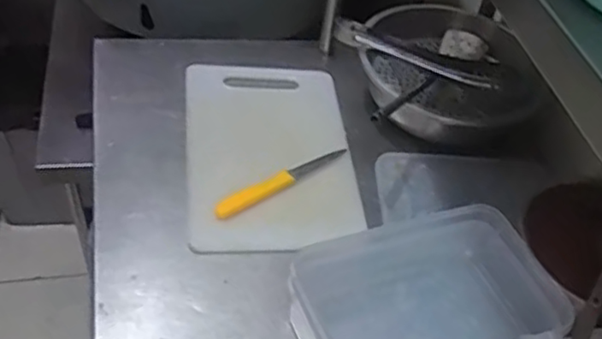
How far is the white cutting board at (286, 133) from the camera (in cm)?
80.1
